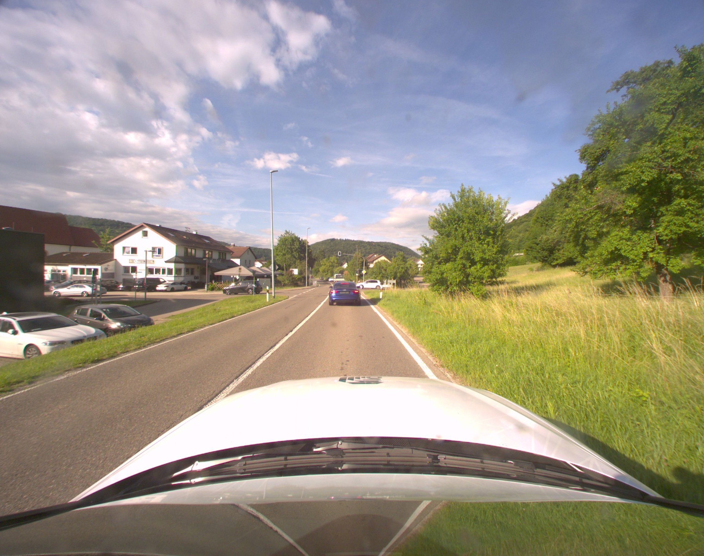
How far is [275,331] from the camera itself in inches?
299

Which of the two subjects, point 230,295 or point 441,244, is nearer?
point 441,244

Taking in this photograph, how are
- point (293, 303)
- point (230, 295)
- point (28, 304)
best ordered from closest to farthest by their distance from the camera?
point (293, 303)
point (28, 304)
point (230, 295)

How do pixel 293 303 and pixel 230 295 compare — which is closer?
pixel 293 303

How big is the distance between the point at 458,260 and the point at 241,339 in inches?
436

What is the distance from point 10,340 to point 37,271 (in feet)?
44.3

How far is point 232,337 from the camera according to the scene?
6.97 metres

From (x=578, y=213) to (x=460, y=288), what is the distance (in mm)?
5995

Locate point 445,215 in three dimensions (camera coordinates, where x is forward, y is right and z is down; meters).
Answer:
(16.36, 5.51, -3.73)

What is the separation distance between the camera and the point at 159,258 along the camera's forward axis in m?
41.1

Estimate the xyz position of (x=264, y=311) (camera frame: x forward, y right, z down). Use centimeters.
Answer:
(1255, -440, 164)

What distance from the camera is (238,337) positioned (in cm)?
693

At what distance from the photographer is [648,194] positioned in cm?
983

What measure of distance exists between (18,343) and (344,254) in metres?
41.9

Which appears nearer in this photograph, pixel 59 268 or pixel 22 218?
pixel 59 268

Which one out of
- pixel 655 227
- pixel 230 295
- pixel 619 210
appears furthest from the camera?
pixel 230 295

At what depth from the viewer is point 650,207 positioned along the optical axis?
1034cm

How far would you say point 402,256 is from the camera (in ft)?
155

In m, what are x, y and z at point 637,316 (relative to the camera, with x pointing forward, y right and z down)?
(6.11, 6.51, 0.91)

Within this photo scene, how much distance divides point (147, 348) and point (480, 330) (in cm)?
796

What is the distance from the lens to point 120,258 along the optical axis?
41491 millimetres

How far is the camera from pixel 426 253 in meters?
15.5

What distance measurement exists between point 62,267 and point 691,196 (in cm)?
6400
